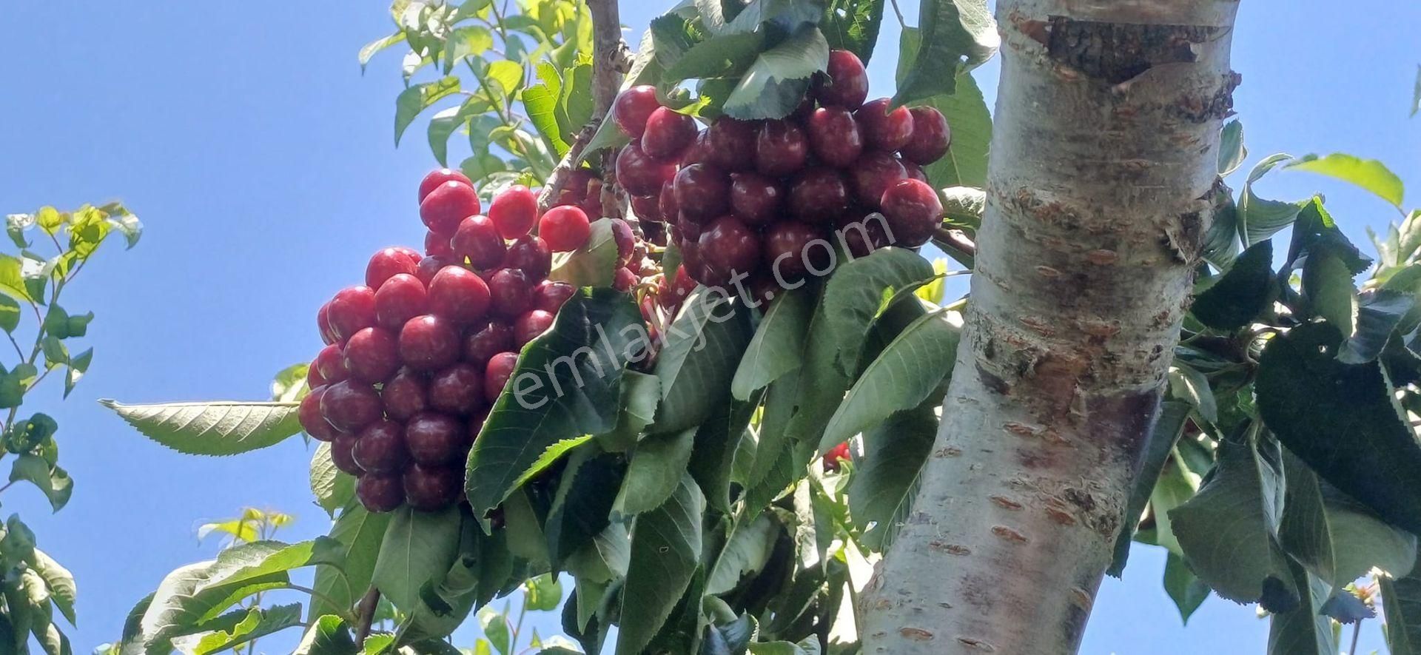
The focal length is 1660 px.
(1) Give an estimate of the overall length of the bunch of cherries at (437, 340). Report lengths in centimeters. A rough figure will do.
Solution: 15
(2) What distance is the green leaf at (557, 391) from the camera at? Report lengths in centimeters. A rough figure will do.
Solution: 69
(3) Tell me the actual length of the green leaf at (557, 391). Report lengths in centimeters. A rough figure will do.
Solution: 11
(4) Roughly how far is the green leaf at (557, 391) from the bunch of cherries at (437, 340) in the actual scene? Report lengths in centimeters. A rough figure will do.
Solution: 8
